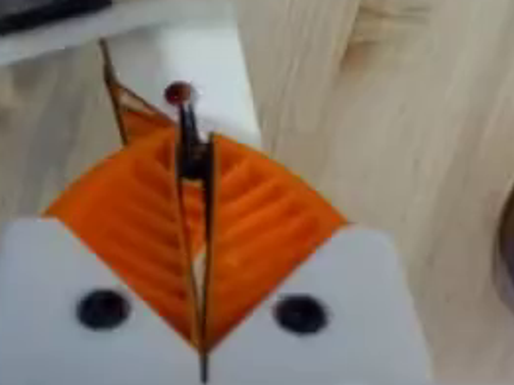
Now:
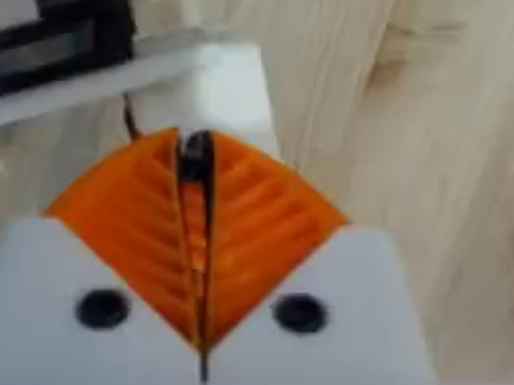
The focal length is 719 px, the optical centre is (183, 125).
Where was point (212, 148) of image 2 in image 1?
on the gripper
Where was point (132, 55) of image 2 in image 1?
[110, 3]
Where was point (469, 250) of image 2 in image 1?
[443, 227]
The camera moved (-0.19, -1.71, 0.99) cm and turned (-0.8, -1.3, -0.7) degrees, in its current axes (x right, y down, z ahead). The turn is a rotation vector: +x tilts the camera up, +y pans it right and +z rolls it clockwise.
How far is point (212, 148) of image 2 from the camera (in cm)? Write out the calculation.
Match in image 1: it moves with the camera, so can't triangulate
Depth ≈ 19.5 cm
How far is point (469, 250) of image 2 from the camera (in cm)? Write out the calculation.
Match in image 1: (443, 227)
Lens distortion: small
Without the rotation = (443, 227) rotated by (0.8, 1.3, 0.7) degrees = (460, 221)
Shift in y = 221 − 250 = -29 px
Pixels from centre = 221 − 125 = 96 px
Depth = (focal length × move down − pixels from centre × move ahead) / shift = (719 × (-1.71) − 96 × 0.99) / (-29) = (-1229.49 − 95.04) / (-29) = -1324.53 / (-29) = 45.7 cm
